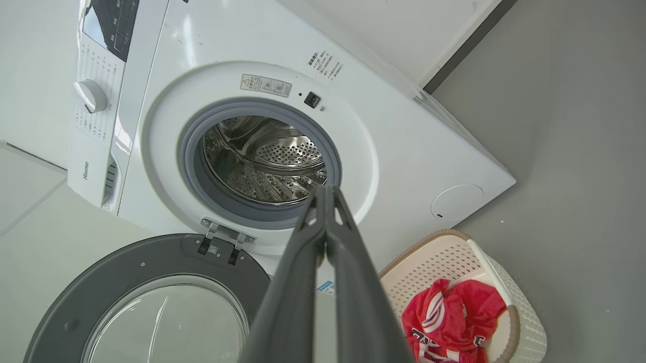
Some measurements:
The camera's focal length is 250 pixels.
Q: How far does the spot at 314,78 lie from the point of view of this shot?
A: 38.7 cm
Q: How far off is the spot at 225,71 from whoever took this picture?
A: 39.8 cm
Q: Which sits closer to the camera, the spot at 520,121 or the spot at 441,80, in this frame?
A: the spot at 520,121
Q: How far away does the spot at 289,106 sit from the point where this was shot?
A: 44.1 cm
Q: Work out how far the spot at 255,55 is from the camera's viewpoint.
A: 36.8 cm
